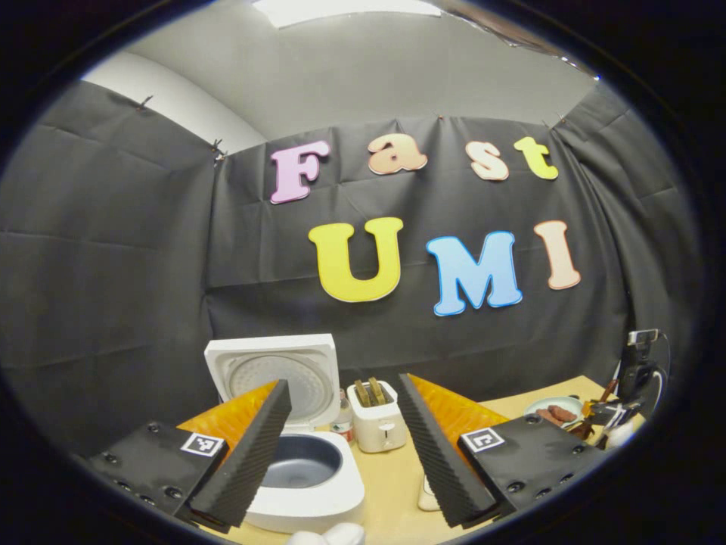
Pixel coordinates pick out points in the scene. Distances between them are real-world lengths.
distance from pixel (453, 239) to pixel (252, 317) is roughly 89.9 centimeters
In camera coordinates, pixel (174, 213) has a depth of 81.2 centimeters.
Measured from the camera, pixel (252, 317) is 94.0 centimeters away.
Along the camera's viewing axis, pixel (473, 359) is 82.8 centimeters out.
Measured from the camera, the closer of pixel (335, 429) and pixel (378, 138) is pixel (335, 429).
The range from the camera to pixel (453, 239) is 88.4 centimeters.
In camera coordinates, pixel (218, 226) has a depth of 103.3 centimeters.
